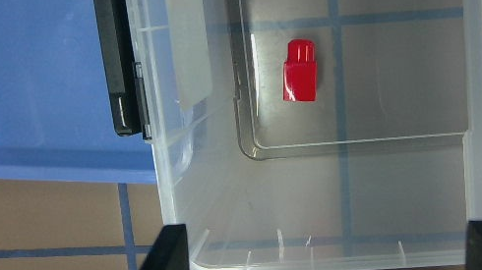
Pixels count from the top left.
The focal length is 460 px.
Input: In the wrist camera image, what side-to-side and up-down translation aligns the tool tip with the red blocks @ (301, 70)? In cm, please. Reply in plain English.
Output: 0.3 centimetres to the left and 2.5 centimetres up to line up with the red blocks @ (301, 70).
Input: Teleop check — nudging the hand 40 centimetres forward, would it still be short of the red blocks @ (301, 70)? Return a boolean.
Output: false
